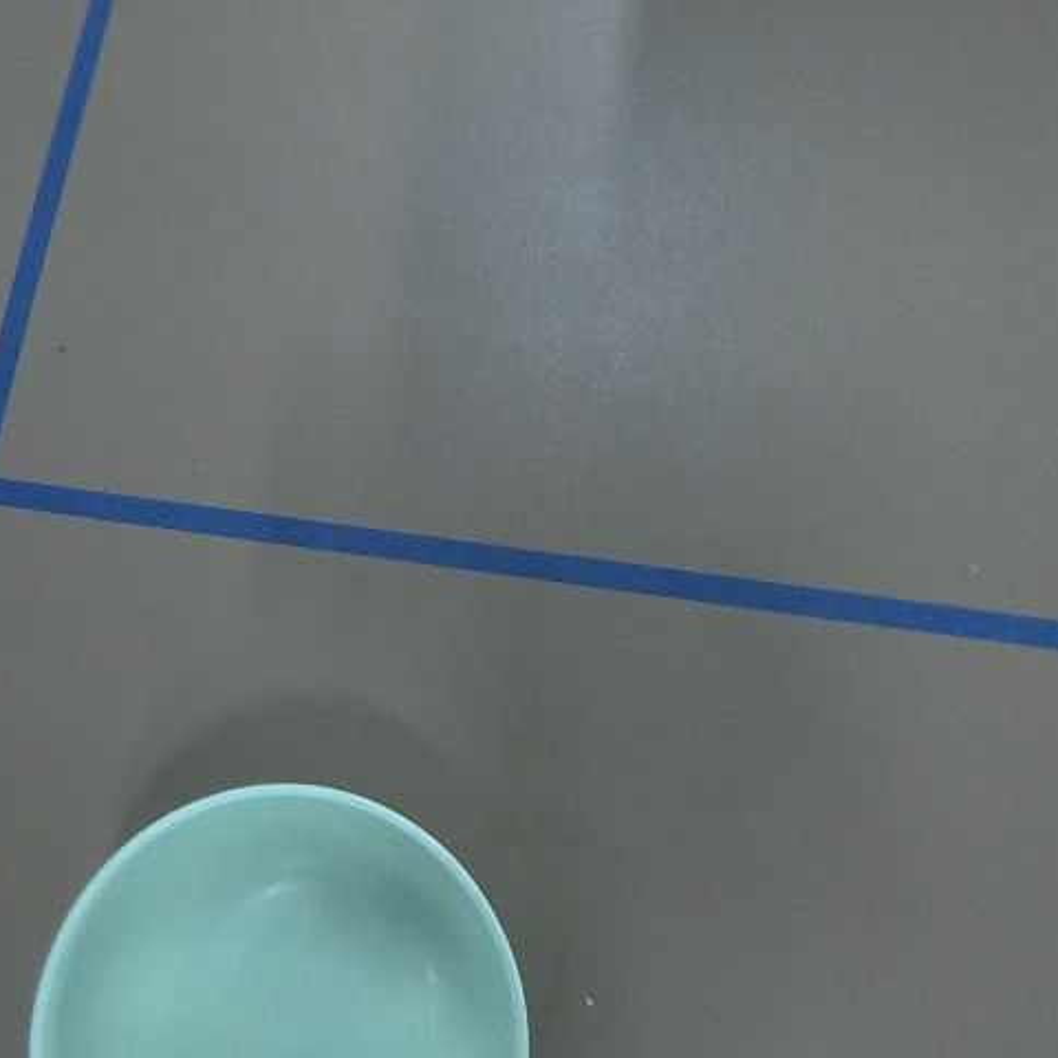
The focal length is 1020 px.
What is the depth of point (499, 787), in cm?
33.9
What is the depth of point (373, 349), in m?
0.373
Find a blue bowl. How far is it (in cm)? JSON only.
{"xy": [278, 920], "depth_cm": 32.9}
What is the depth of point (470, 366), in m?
0.369
